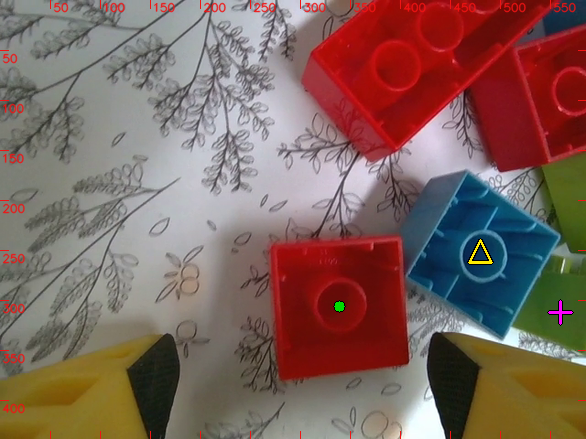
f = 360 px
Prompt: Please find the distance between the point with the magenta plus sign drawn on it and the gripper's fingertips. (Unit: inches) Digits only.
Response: 2.8

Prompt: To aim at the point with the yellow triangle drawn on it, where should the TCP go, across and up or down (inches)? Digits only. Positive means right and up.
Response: (+2.0, +0.8)

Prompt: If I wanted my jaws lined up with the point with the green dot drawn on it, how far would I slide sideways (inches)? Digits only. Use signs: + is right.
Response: +0.3

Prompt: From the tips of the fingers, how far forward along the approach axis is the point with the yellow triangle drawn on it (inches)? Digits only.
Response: 0.7

